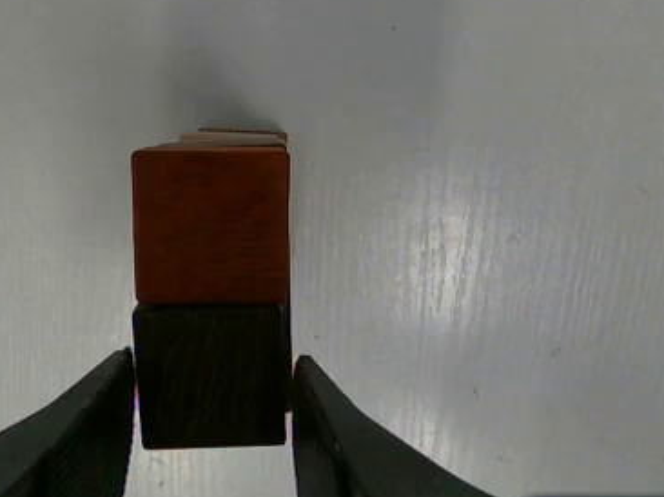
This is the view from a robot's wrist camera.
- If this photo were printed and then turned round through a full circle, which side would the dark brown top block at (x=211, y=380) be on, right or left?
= left
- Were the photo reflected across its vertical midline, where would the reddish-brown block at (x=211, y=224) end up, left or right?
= right
